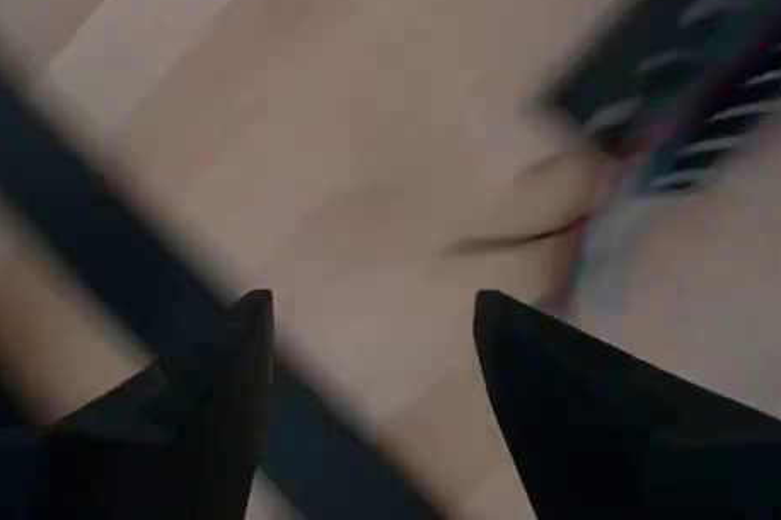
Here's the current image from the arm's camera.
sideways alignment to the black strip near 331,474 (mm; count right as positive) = -8
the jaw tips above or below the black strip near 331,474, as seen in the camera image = above
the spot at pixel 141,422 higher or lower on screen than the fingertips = lower
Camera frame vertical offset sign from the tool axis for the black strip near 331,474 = down
